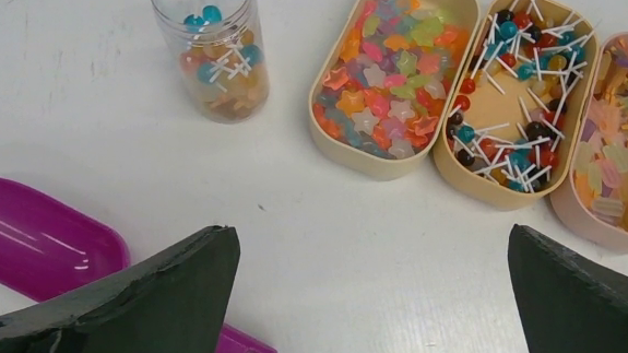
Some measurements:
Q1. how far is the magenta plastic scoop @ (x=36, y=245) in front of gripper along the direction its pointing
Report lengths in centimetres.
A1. 7.3 centimetres

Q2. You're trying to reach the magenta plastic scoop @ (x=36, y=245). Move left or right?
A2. Left

